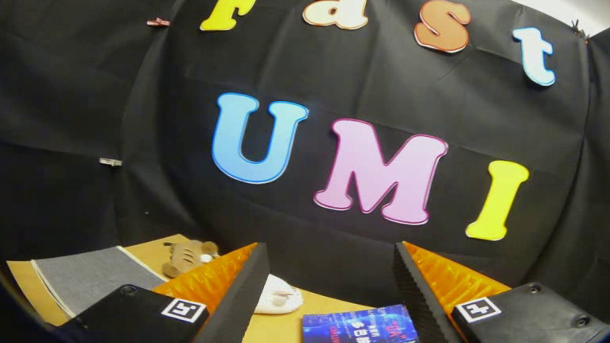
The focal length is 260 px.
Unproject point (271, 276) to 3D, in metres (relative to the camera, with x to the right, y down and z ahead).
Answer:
(-0.094, 0.319, 0.638)

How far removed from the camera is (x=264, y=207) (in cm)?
87.4

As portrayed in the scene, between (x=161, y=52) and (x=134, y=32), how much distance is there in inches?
7.92

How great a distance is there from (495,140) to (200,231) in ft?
3.760

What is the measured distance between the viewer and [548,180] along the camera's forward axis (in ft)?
1.970

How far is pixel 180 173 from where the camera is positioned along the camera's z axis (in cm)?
98.2

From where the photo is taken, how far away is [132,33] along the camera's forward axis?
85.2 cm

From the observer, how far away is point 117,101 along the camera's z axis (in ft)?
3.041

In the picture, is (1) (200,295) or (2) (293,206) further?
(2) (293,206)

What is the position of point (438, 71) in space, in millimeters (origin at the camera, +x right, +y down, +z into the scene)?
(422, -361, 695)

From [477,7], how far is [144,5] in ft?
4.860

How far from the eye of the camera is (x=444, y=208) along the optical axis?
2.347ft

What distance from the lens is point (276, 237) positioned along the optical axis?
2.846ft

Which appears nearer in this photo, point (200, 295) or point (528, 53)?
point (200, 295)

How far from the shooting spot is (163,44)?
3.328 ft

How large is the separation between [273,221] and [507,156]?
810 millimetres

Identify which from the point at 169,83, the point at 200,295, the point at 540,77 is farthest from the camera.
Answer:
the point at 169,83

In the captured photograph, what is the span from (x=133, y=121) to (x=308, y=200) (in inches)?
35.21

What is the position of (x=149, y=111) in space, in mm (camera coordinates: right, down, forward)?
(-717, -282, 1012)

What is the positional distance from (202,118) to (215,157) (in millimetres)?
187

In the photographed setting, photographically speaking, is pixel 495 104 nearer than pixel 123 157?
Yes

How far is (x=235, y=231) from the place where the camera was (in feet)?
3.003

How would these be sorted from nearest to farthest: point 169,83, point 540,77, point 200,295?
point 200,295 → point 540,77 → point 169,83
